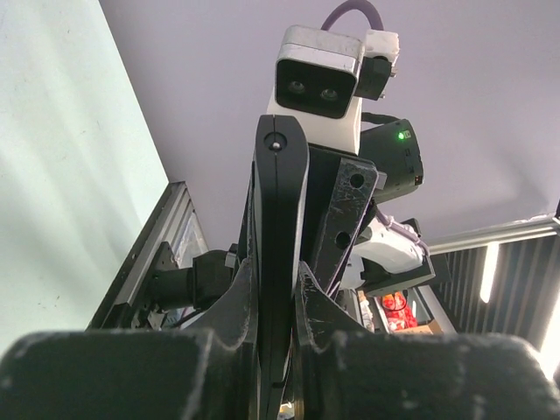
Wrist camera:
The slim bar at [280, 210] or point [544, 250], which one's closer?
That's the slim bar at [280, 210].
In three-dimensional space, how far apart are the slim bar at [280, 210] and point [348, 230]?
Close to 11 cm.
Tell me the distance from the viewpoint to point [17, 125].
Roughly 33 cm from the viewpoint.
